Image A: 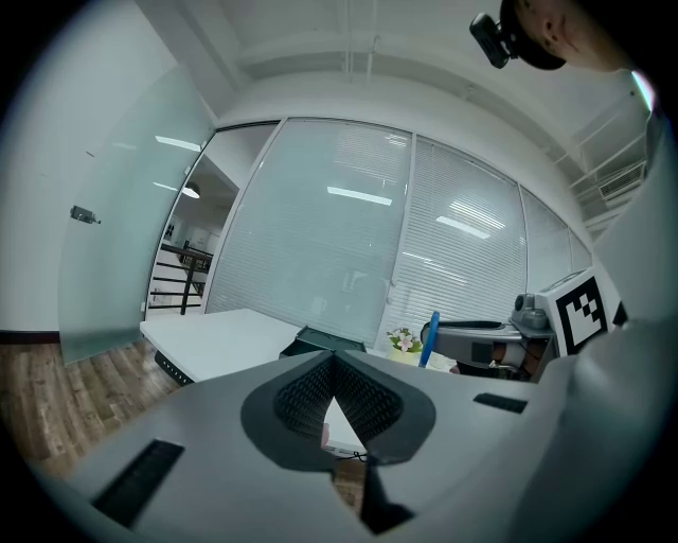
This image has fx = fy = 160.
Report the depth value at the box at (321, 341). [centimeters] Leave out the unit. 56.7
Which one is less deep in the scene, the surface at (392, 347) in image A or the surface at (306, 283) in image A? surface at (392, 347) in image A
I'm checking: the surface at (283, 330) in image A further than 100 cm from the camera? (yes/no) no
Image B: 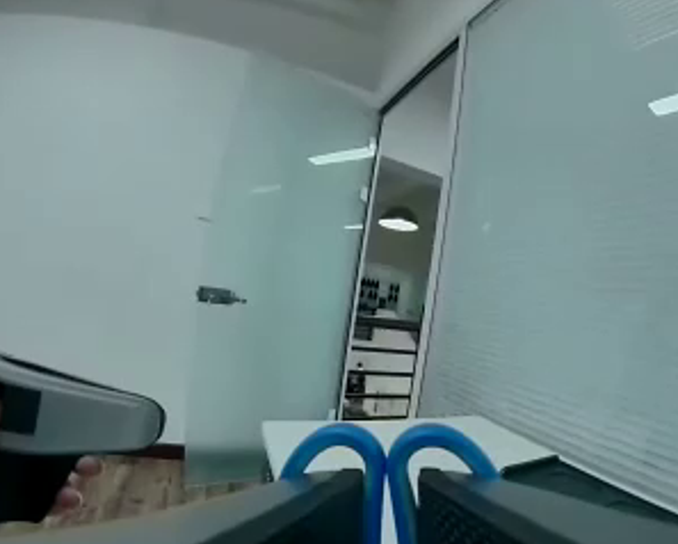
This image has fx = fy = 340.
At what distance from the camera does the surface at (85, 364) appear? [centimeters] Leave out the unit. 169.9
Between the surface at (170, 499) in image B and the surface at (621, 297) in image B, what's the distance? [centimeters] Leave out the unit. 209.2
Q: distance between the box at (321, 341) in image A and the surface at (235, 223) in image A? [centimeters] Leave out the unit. 100.6
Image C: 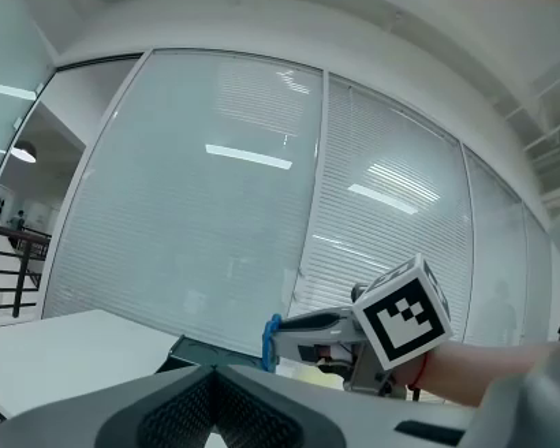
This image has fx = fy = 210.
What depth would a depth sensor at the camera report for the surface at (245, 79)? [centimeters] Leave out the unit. 110.9
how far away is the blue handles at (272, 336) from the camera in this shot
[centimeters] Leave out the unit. 22.6
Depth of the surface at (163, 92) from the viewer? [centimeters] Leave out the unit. 98.6
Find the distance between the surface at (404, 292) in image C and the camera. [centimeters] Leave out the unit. 15.8
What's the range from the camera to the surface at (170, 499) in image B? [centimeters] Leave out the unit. 152.1
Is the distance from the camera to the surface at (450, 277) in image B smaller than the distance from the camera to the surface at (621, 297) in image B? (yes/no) no
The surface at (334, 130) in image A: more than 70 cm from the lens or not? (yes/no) yes
